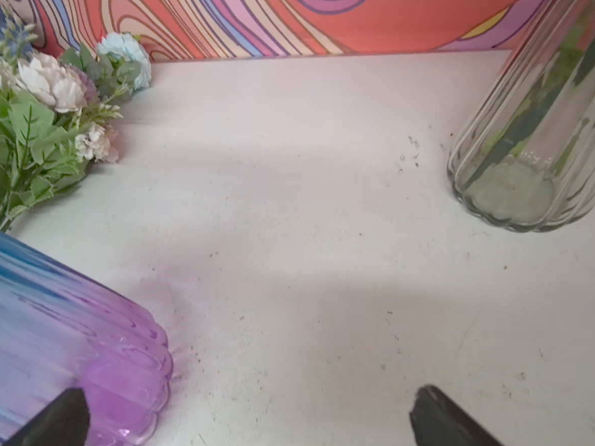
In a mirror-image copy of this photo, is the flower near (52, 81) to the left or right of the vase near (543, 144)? right
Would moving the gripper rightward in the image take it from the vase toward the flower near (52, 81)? no
